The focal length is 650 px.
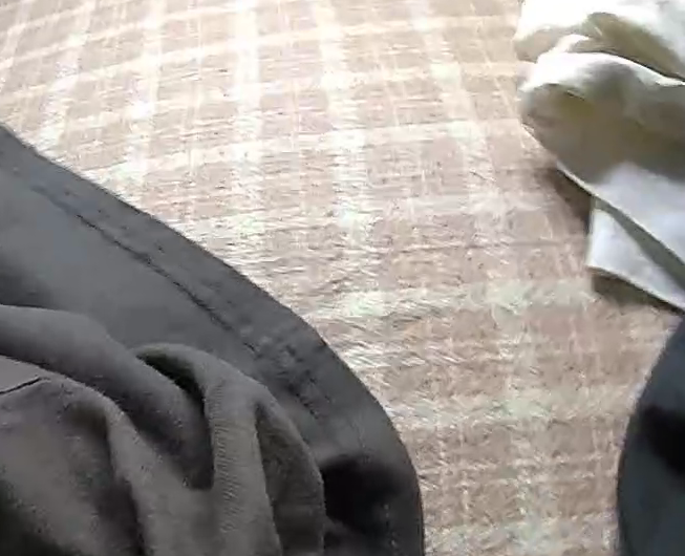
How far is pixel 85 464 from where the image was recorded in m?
0.116

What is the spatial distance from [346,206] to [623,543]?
0.470 feet

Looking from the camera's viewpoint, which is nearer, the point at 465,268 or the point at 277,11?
the point at 465,268

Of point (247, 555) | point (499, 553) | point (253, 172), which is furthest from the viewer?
point (253, 172)

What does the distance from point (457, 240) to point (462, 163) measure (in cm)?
3.6

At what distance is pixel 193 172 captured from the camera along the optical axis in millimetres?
244

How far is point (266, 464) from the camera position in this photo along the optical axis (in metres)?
0.115

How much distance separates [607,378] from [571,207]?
0.066m

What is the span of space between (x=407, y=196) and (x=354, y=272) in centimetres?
3.7

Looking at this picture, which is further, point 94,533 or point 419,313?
point 419,313

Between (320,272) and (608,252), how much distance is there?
10.1 cm

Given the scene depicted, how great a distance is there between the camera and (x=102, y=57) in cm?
29.9

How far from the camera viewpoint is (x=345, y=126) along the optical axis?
0.251 metres

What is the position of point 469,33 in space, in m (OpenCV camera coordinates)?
(0.063, -0.117, 0.287)

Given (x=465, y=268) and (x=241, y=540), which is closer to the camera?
(x=241, y=540)

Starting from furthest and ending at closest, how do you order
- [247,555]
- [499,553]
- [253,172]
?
[253,172] > [499,553] > [247,555]

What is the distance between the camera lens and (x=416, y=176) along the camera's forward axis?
0.236 metres

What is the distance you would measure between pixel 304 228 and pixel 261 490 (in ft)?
0.424

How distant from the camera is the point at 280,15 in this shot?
0.302 m

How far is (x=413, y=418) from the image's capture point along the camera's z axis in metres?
0.188

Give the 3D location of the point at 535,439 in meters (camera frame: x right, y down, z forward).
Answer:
(0.058, 0.045, 0.181)

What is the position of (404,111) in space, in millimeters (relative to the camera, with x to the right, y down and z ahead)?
(26, -68, 255)

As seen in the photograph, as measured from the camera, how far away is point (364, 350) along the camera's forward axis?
0.200m
